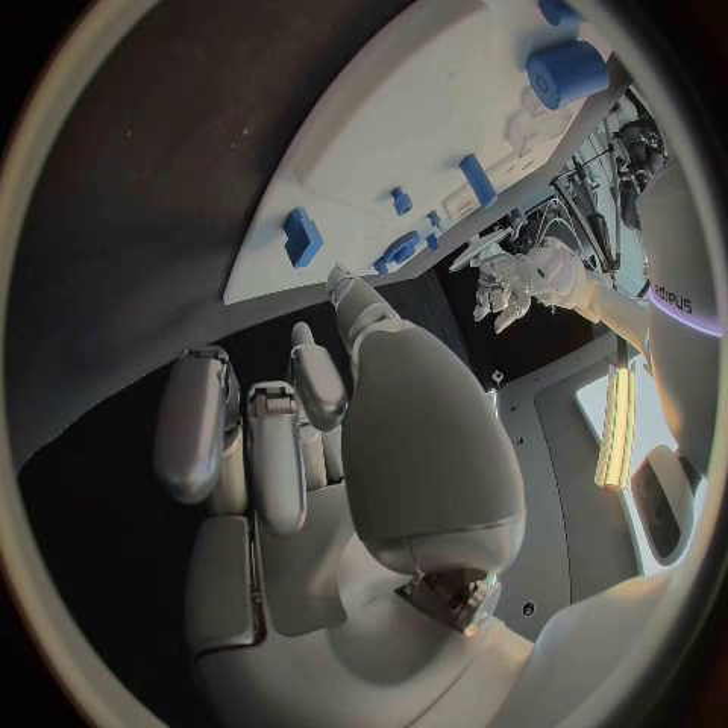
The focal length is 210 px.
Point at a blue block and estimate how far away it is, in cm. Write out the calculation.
Location: (304, 238)
Edges: (291, 213), (310, 261)
Apparent span = √((310 - 291)² + (261 - 213)²) = 52 px
Actual span ≈ 2.8 cm
Depth = focal length × actual span / apparent span = 210 × 2.8 / 52 = 11.3 cm
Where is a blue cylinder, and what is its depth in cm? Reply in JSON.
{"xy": [470, 167], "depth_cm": 12.1}
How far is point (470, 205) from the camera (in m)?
0.259
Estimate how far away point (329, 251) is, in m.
0.192
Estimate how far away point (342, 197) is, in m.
0.111
